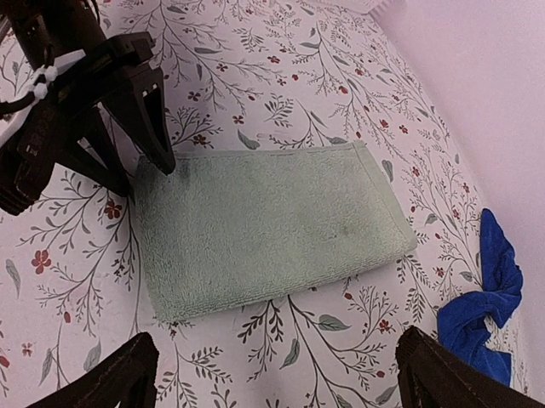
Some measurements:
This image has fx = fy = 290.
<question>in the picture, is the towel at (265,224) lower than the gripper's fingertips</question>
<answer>no</answer>
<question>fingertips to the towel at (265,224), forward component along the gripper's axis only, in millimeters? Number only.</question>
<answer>143</answer>
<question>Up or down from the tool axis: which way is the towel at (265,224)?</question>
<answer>down</answer>
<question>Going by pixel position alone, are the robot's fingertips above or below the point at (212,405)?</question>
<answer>above</answer>
